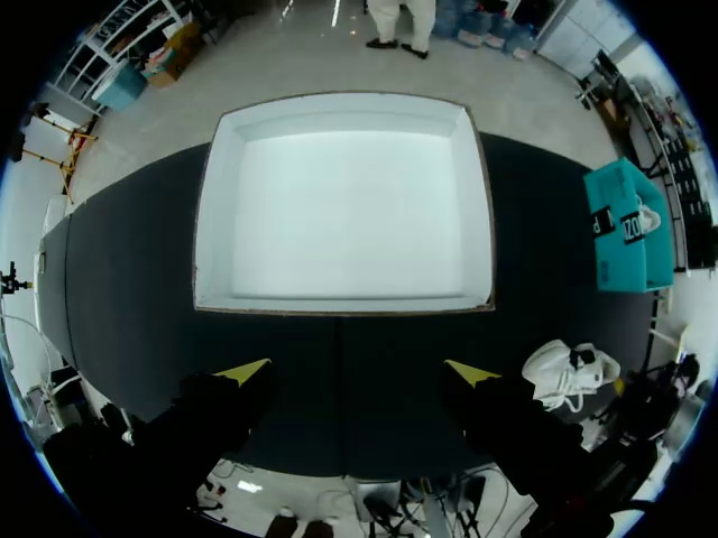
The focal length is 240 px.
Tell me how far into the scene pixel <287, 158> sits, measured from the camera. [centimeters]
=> Its depth is about 35 centimeters.
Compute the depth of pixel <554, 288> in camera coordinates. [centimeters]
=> 35 centimeters.
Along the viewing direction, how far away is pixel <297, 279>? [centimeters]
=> I'd say 35 centimeters.
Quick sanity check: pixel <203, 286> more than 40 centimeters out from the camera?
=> no
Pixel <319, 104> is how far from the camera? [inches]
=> 11 inches, roughly.
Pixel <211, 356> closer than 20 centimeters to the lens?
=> no
